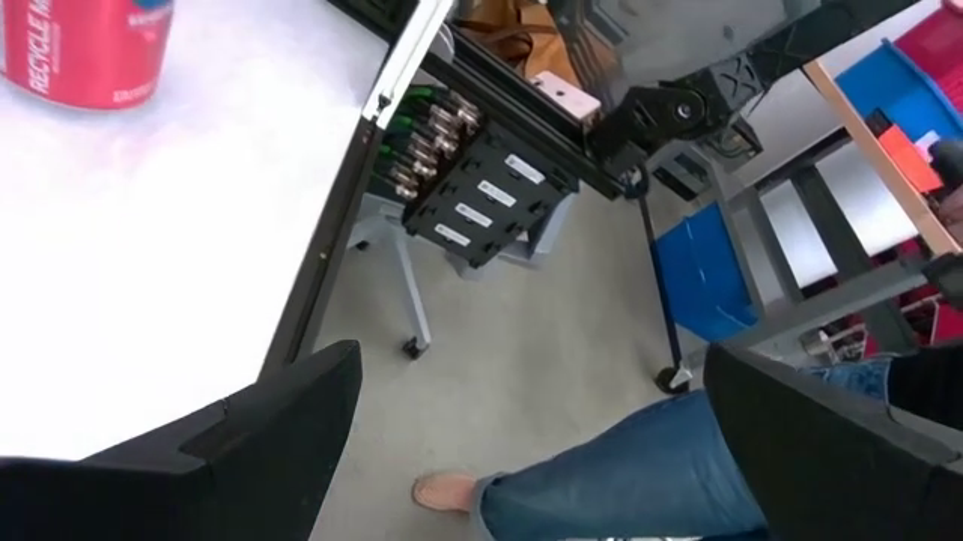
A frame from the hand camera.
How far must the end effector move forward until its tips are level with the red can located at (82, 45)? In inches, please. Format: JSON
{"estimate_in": 5.0}
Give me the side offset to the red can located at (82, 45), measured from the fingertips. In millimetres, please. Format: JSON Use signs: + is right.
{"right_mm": -181}
